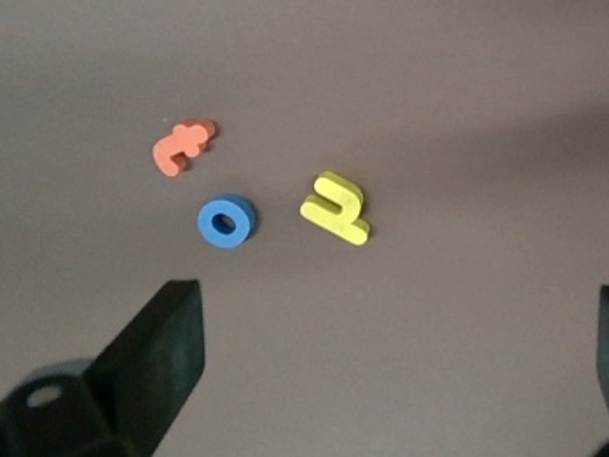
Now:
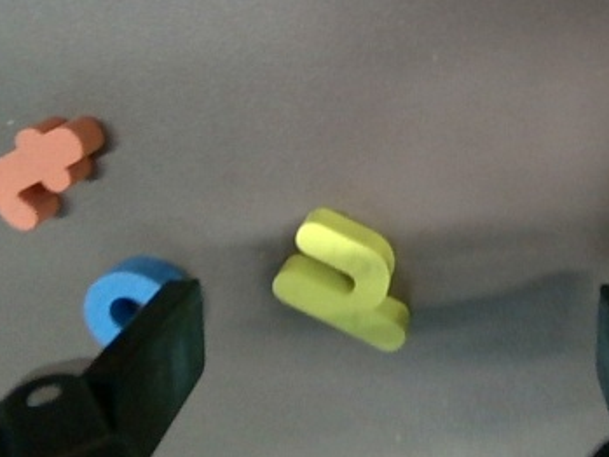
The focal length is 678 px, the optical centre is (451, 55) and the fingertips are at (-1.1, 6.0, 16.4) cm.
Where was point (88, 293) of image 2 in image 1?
[200, 212]
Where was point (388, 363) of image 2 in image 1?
[358, 250]
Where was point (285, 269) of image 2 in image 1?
[307, 201]
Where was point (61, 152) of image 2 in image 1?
[196, 137]
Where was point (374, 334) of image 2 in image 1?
[351, 235]
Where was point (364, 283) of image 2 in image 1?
[347, 209]
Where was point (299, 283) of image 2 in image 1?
[314, 209]
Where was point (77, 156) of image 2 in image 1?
[204, 139]
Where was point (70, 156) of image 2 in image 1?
[200, 138]
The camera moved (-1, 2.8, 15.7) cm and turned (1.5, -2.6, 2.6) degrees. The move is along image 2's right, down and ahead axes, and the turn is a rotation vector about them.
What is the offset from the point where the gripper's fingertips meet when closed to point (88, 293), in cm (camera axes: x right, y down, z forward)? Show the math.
Match in image 1: (200, 212)
Lens distortion: small
Without the rotation = (200, 212) rotated by (-1.5, 2.6, -2.6) degrees = (241, 239)
Parallax in x = 241 - 88 = 153 px
Pixels from centre = 241 - 451 = -210 px
Depth = (focal length * move right - pixels from centre * move ahead) / parallax = (678 * (-1) - (-210) * 15.7) / 153 = (-678 - (-3297)) / 153 = 2619 / 153 = 17.1 cm
Right of the camera ~ -9.3 cm
Down from the camera ~ 6.1 cm
Offset = (right, down, depth) - fingertips = (-9.3, 6.1, 17.1) - (-1.1, 6.0, 16.4) = (-8.2, 0.1, 0.7) cm
Would the fingertips close on that exact spot? no
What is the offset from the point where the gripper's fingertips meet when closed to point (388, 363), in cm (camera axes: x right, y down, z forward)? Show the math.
Match in image 1: (358, 250)
Lens distortion: small
Without the rotation = (358, 250) rotated by (-1.5, 2.6, -2.6) degrees = (398, 272)
Parallax in y = 272 - 363 = -91 px
Pixels from centre = 272 - 55 = 217 px
Depth = (focal length * move down - pixels from centre * move ahead) / parallax = (678 * 2.8 - 217 * 15.7) / (-91) = (1898.4 - 3406.9) / (-91) = -1508.5 / (-91) = 16.6 cm
Right of the camera = (x - centre x) * depth / focal length = (388 - 451) * 16.6 / 678 = -1.5 cm
Down from the camera = (y - centre y) * depth / focal length = (363 - 55) * 16.6 / 678 = 7.5 cm
Offset = (right, down, depth) - fingertips = (-1.5, 7.5, 16.6) - (-1.1, 6.0, 16.4) = (-0.4, 1.5, 0.2) cm
Would the fingertips close on that exact spot? maybe
